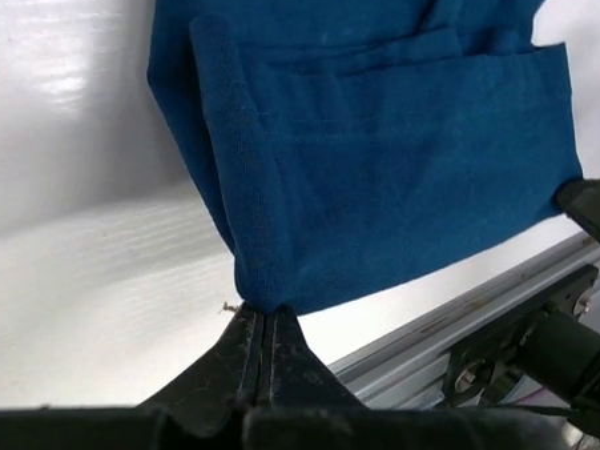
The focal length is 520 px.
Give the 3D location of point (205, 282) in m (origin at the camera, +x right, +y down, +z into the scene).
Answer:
(-0.040, 0.024, 0.217)

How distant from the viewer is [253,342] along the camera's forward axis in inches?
4.21

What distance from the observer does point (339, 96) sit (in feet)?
0.627

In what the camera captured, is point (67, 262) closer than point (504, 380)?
Yes

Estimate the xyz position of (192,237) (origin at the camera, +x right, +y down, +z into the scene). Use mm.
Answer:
(-42, 5, 203)

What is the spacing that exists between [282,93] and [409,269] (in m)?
0.078

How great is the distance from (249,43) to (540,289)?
1.217 ft

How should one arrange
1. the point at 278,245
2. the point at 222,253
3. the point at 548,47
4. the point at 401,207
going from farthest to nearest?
the point at 548,47, the point at 222,253, the point at 401,207, the point at 278,245

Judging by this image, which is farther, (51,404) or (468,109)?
(468,109)

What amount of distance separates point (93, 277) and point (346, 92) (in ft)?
0.372

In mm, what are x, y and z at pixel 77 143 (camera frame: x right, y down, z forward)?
(-69, -25, 161)

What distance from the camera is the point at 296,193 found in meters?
0.163

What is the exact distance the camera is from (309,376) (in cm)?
8.9

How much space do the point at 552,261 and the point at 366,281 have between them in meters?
0.330

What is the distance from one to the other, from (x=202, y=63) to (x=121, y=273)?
0.085m

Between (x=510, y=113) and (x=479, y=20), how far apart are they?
0.044 meters

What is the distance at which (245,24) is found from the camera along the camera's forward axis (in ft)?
0.563

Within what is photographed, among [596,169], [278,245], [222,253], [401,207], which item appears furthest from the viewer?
[596,169]

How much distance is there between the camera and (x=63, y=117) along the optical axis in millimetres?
155

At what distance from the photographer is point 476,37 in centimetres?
24.2

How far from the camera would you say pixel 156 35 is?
0.517ft

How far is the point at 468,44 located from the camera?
0.239m

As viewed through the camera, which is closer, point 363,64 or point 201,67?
point 201,67
